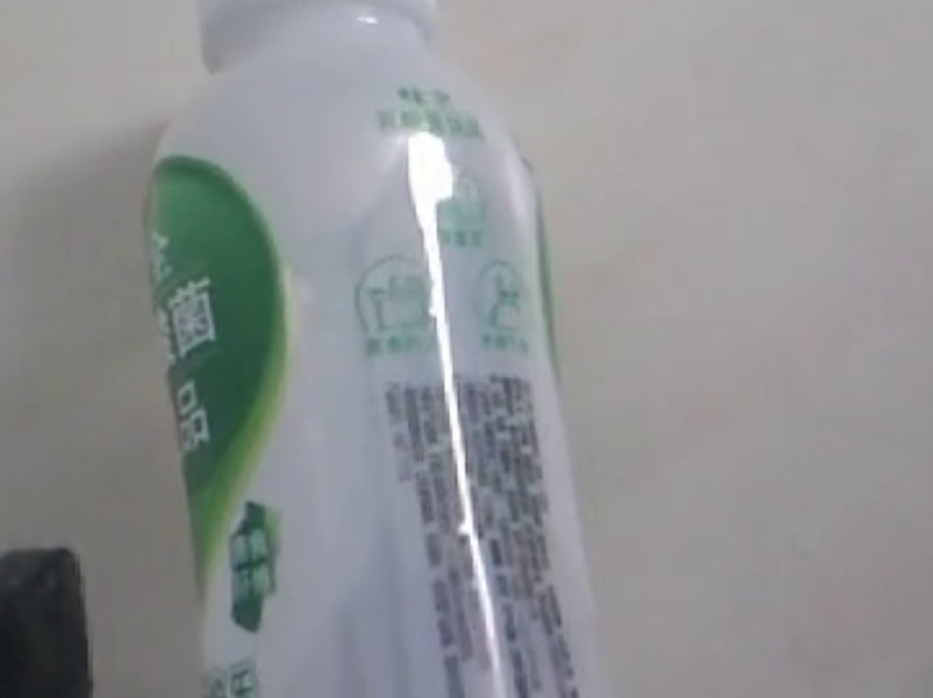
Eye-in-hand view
How far sideways must you move the gripper to be aligned with the green-white label near (396, 476)?
Answer: Left: 18 millimeters.
How much more forward travel do the fingers need to be level with the green-white label near (396, 476)?
Answer: 49 millimeters.
